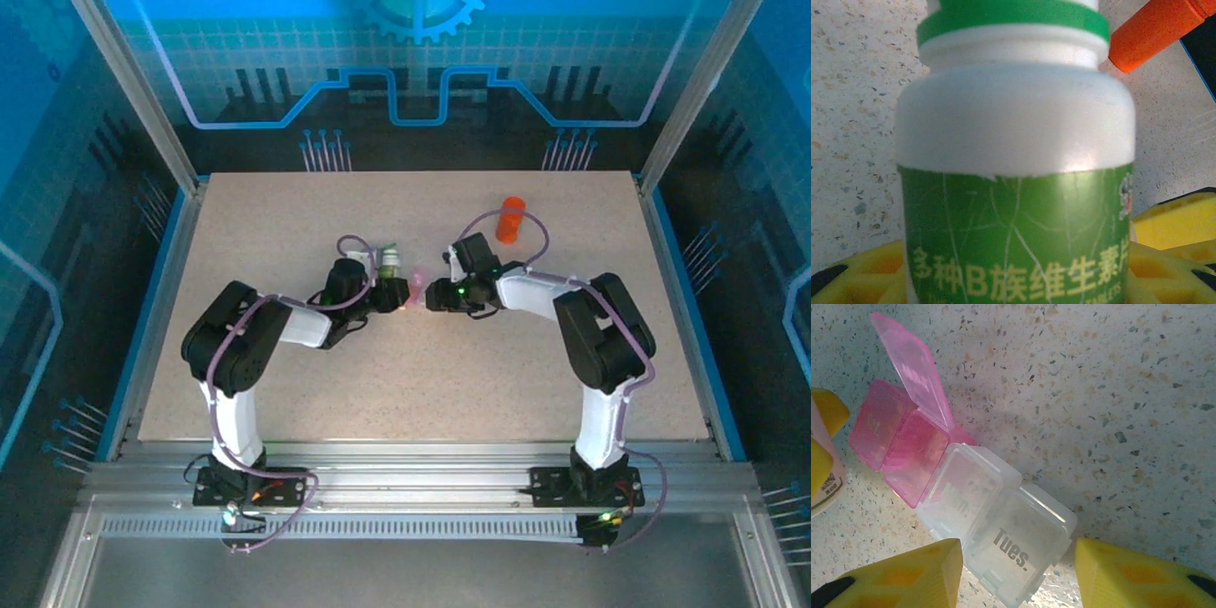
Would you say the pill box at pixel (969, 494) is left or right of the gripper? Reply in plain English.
That's left.

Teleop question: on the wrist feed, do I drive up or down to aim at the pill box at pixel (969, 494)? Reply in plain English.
In the picture, up.

